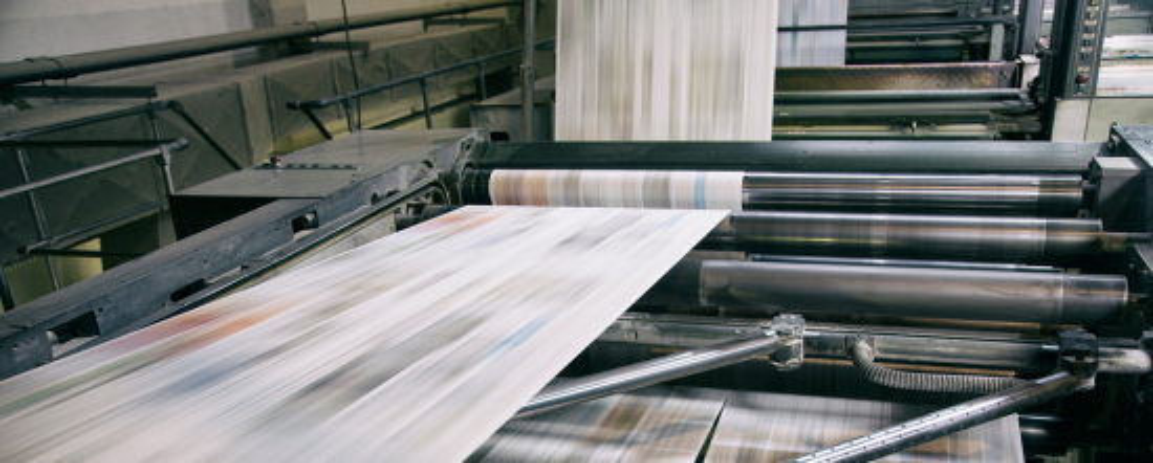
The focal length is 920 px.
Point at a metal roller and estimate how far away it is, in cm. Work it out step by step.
Location: (801, 160)
Edge pixels: (468, 160), (1091, 160)
Apparent span = 1091 - 468 = 623 px
Real span ≈ 180.2 cm
Distance from the camera = focal length * real span / apparent span = 920 * 180.2 / 623 = 266.1 cm
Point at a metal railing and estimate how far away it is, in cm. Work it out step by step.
Location: (395, 84)
Edge pixels: (288, 107), (554, 42)
Apparent span = sqrt((554 - 288)^2 + (107 - 42)^2) = 274 px
Real span ≈ 113.3 cm
Distance from the camera = focal length * real span / apparent span = 920 * 113.3 / 274 = 380.4 cm
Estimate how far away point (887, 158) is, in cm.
255.1
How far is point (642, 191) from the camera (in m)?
2.559
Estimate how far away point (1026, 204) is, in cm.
227.5
